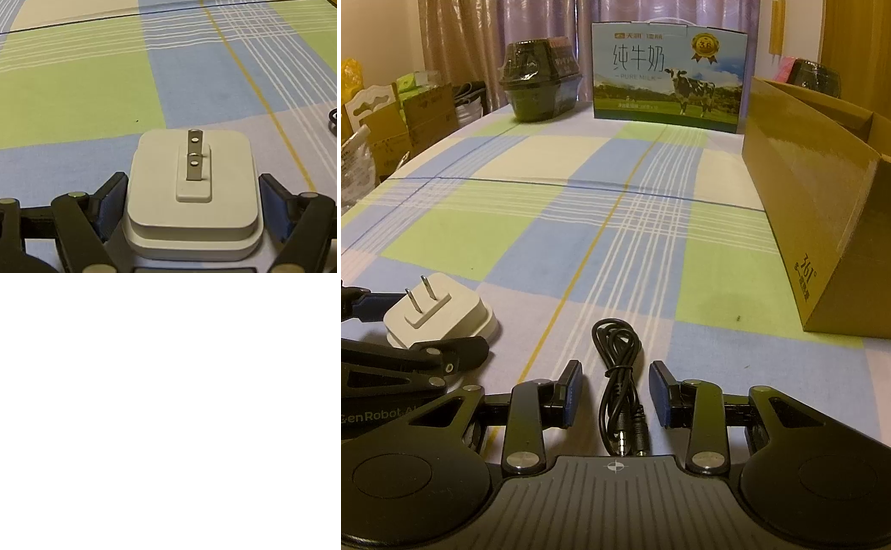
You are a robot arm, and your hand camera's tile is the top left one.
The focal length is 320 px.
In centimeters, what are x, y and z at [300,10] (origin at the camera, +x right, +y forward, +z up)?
(14.4, 31.2, 13.6)

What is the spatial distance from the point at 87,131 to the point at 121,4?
188mm

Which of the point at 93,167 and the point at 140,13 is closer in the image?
the point at 93,167

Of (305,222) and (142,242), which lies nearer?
(305,222)

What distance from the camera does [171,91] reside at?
0.754 feet

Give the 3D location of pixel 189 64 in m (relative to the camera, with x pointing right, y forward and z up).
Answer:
(0.017, 0.252, 0.058)

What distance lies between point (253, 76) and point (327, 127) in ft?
0.232

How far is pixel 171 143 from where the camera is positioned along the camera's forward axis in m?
0.152

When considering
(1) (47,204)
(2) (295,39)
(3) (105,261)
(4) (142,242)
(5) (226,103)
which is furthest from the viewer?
(2) (295,39)

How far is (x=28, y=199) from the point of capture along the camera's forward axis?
0.560 ft

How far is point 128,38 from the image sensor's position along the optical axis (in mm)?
283

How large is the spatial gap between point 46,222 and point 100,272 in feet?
0.132

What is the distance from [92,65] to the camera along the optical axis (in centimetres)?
25.7

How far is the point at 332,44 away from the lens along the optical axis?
267 millimetres

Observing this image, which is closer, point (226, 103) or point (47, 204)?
point (47, 204)

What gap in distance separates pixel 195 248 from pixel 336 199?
3.48 inches

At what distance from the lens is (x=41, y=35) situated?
296mm

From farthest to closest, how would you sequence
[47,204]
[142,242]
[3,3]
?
[3,3] > [47,204] > [142,242]

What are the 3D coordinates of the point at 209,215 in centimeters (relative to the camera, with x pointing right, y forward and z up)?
(1.6, 12.5, -3.2)

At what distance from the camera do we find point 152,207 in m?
0.129

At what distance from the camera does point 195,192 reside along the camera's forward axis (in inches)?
5.09

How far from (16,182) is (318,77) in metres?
0.230

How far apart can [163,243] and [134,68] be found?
0.159 m
